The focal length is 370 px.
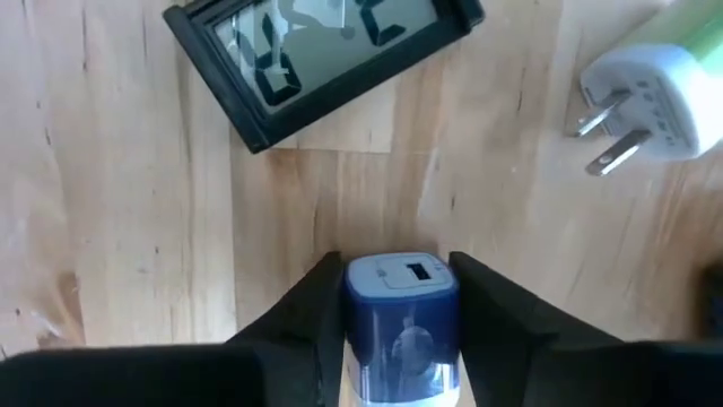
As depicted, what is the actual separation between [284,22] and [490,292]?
7.2 centimetres

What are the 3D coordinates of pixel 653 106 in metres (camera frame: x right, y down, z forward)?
(0.065, -0.022, 0.083)

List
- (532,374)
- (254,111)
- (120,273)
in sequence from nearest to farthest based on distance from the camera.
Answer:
1. (532,374)
2. (254,111)
3. (120,273)

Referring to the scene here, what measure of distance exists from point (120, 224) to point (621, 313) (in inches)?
6.37

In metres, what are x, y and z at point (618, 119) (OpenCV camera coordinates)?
(0.066, -0.022, 0.097)

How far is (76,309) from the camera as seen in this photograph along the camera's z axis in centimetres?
10.3

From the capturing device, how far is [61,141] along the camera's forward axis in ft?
0.294

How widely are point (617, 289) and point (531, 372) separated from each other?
3.36 inches

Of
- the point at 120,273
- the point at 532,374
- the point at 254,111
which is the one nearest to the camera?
the point at 532,374

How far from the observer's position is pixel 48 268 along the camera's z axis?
0.098m

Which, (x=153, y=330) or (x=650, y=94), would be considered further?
(x=153, y=330)

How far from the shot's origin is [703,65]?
0.072 metres

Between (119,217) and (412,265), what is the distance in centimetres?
7.9

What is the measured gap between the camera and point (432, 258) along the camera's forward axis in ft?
0.325

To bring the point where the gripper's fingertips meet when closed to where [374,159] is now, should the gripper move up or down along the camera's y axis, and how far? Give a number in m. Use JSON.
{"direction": "up", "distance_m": 0.030}

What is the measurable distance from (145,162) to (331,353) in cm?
6.7

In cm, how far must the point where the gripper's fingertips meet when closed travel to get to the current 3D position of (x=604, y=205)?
6.6

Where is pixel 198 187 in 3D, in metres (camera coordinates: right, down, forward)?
(-0.045, -0.004, 0.097)

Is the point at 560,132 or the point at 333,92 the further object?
the point at 560,132

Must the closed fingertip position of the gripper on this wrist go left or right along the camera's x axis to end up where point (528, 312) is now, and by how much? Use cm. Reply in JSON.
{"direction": "right", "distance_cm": 1.9}

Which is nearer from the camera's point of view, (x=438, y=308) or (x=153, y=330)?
(x=438, y=308)

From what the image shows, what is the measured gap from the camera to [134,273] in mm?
102

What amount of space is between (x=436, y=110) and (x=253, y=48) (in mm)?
48

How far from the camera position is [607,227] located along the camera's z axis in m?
0.116

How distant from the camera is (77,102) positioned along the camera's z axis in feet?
0.287

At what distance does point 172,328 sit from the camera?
0.108m

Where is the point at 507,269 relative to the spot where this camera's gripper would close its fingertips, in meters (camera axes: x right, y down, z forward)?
(0.034, 0.002, 0.007)
